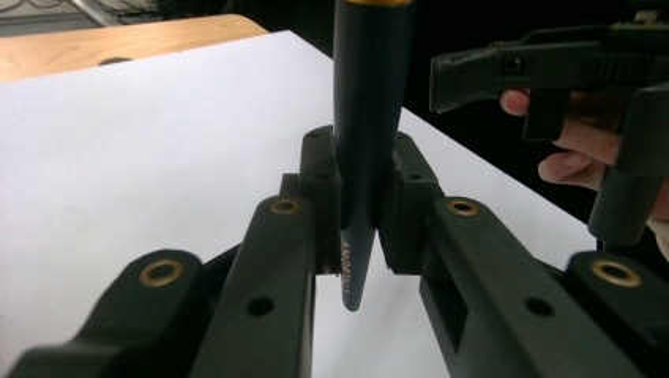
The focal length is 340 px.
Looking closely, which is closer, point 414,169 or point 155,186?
point 414,169

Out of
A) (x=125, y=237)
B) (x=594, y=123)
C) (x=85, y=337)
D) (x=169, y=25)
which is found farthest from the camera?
(x=169, y=25)

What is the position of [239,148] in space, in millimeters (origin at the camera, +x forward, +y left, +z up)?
(308, 85, 36)

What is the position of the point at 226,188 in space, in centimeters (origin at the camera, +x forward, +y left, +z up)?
(27.2, 8.5, 0.0)

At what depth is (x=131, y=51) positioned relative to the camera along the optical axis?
38.8 centimetres

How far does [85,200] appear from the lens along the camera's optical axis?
22.3cm

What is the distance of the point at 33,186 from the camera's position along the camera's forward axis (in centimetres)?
21.7

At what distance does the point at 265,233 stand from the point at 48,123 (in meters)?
0.279

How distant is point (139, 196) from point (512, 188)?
0.404 meters

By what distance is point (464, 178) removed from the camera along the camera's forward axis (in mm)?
406

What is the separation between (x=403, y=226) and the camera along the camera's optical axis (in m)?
0.089

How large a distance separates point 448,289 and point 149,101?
319 mm

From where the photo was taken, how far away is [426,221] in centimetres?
8.5

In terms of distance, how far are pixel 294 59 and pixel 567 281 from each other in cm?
46.6

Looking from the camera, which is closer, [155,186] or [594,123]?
[594,123]

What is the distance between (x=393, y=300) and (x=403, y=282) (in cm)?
2.0

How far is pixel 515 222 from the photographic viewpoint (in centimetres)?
37.5

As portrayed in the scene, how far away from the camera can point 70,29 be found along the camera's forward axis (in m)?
1.347

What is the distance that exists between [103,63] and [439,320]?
1.364ft

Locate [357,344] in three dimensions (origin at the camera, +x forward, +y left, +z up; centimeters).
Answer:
(22.1, -1.6, -10.1)

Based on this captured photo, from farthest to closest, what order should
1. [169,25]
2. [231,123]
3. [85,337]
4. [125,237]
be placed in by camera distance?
1. [169,25]
2. [231,123]
3. [125,237]
4. [85,337]

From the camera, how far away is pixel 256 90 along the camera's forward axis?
0.384m

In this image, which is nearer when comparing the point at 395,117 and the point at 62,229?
the point at 395,117
